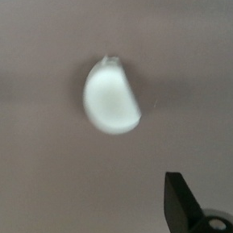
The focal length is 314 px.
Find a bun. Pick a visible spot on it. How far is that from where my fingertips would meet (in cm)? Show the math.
Where the fingertips would meet: pixel (72, 189), depth ≈ 16.4 cm
Bun: pixel (112, 97), depth ≈ 28.1 cm
Ahead = object depth − fingertip depth = 28.1 − 16.4 = 11.7 cm
Right of the fingertips ≈ 2.9 cm
Down from the fingertips ≈ -4.0 cm
Distance = √(ahead² + right² + down²) = √(11.7² + 2.9² + (-4.0)²) = 12.7 cm
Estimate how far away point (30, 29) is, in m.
0.297
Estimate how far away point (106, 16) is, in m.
0.293
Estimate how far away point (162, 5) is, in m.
0.289
